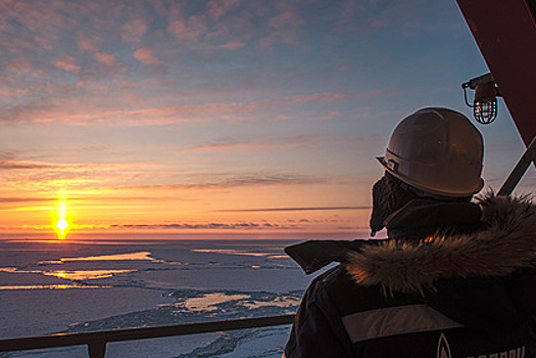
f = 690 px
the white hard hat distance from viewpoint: 181 centimetres
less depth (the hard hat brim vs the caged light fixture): the hard hat brim
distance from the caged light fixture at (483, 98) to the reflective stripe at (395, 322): 284 centimetres
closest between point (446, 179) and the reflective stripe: the reflective stripe
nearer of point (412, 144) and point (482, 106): point (412, 144)
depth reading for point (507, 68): 298 centimetres
